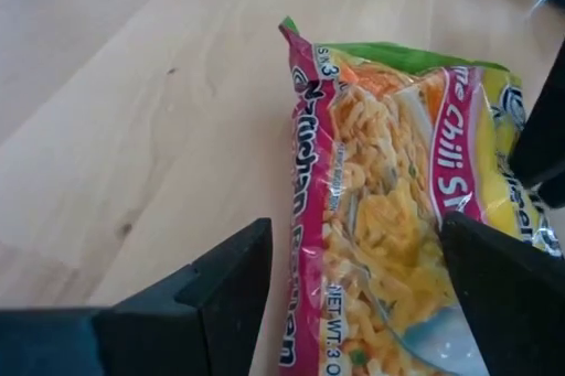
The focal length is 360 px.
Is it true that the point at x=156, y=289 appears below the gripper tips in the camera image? yes
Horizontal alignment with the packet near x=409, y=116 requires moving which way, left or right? right
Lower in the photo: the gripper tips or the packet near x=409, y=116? the gripper tips
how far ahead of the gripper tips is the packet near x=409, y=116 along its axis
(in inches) 0.9 in
